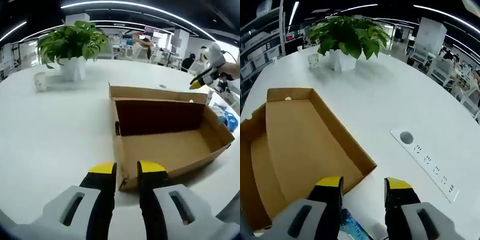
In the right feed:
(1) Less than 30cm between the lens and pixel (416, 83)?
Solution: Nope
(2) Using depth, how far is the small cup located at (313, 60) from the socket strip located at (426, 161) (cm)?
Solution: 69.4cm
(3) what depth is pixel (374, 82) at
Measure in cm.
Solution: 44.0cm
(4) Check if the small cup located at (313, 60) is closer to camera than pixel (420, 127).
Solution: Nope
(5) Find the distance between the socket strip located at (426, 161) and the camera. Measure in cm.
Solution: 22.4cm
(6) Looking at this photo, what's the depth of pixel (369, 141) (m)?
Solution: 0.256m
